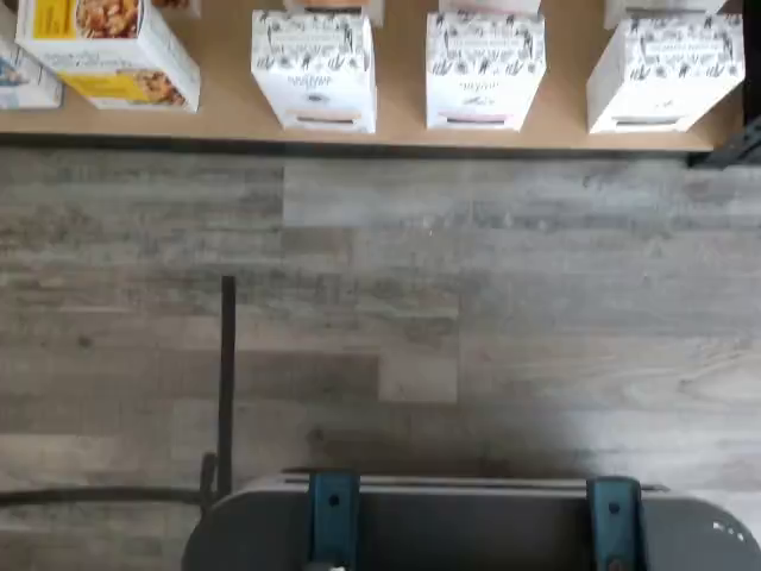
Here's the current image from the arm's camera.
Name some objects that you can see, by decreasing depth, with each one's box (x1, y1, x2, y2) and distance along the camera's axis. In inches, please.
yellow white food box: [0, 4, 63, 109], 34.3 in
yellow white food box: [17, 0, 201, 112], 30.1 in
white patterned box: [251, 11, 377, 133], 29.4 in
white patterned box: [427, 12, 546, 131], 29.0 in
white patterned box: [587, 14, 746, 133], 28.8 in

